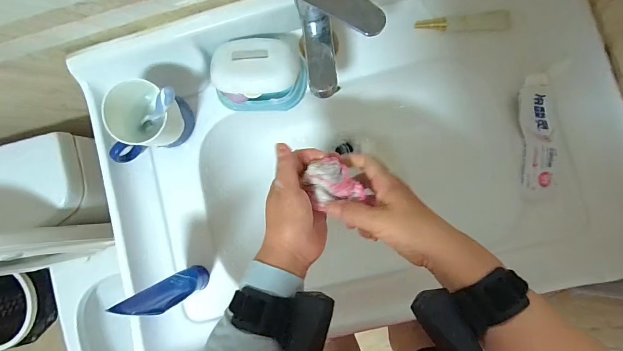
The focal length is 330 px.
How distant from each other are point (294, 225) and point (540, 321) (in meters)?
0.23

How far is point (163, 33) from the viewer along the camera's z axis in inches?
18.97

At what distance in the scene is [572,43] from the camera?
1.469ft

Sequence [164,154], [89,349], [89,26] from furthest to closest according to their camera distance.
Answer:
1. [89,349]
2. [164,154]
3. [89,26]

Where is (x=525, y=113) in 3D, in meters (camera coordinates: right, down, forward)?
(0.299, -0.086, 0.466)

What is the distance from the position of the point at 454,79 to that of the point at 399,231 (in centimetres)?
30.8

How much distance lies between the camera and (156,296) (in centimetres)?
39.7

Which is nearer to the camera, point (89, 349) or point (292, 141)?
point (292, 141)

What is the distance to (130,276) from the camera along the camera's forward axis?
472 mm

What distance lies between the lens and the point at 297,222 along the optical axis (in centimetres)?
33.3

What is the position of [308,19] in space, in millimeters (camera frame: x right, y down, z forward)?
(-4, -188, 404)

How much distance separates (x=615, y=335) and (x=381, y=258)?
41.9 centimetres

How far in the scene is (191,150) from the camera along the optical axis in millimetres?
524

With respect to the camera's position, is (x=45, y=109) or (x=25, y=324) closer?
(x=45, y=109)

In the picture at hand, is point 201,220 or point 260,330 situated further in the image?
point 201,220

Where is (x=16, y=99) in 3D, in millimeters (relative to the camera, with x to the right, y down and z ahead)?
(-523, -135, 592)

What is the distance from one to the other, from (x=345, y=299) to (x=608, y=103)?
0.45m

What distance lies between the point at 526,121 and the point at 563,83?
6.8 centimetres

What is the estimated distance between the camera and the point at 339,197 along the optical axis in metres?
0.37

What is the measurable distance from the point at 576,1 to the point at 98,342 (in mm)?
1301

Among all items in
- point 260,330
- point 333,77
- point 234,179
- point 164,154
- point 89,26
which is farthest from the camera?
point 234,179

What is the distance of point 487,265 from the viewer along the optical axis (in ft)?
0.96

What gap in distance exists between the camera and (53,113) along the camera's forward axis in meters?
0.67
